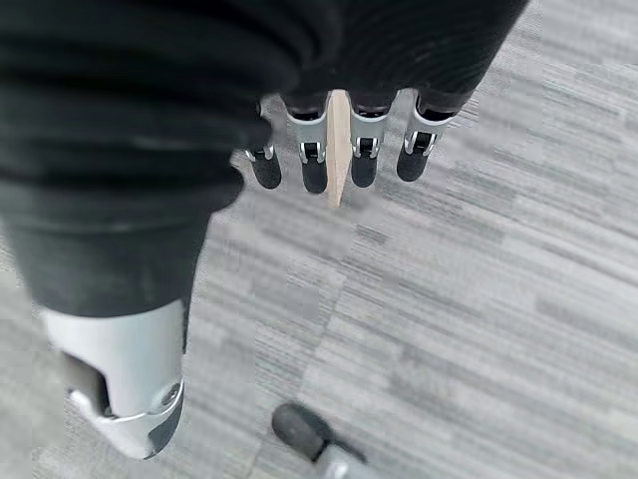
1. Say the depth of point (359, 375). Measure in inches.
22.7 inches.
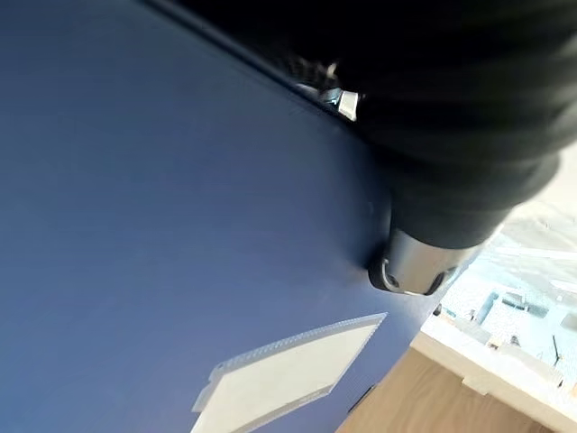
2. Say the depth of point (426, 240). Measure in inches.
3.3 inches.
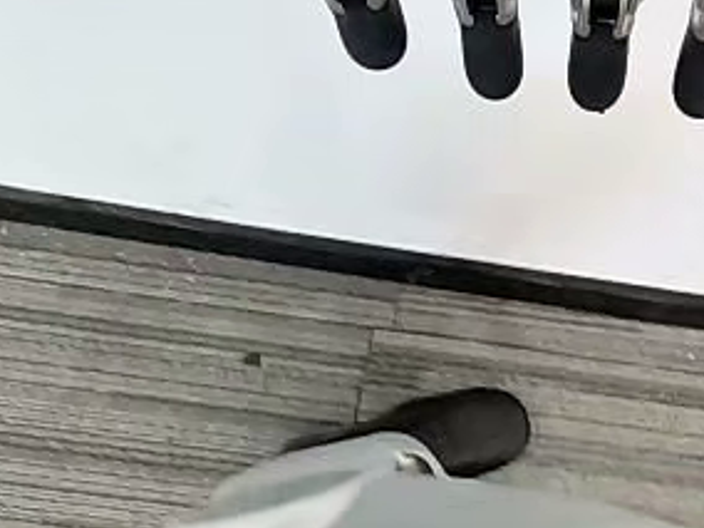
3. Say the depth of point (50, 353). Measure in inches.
25.0 inches.
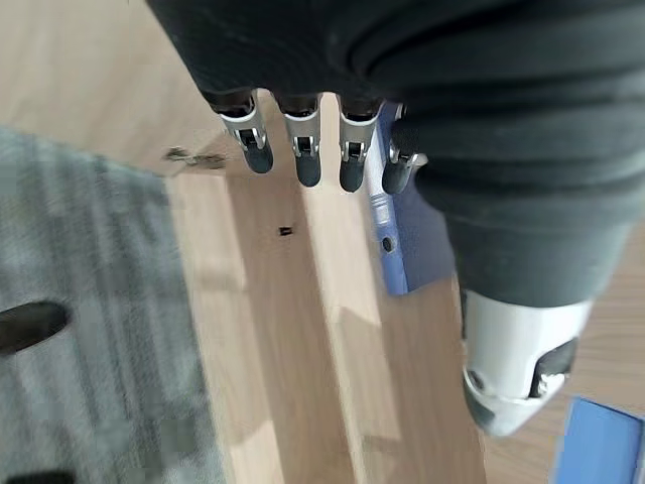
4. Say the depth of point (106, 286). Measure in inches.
23.5 inches.
